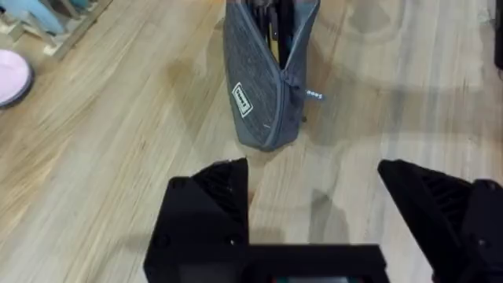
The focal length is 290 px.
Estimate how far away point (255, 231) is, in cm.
32.4
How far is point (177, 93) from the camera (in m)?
0.38
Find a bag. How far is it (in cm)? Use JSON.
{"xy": [259, 86], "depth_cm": 30.7}
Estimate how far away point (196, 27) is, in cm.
41.6
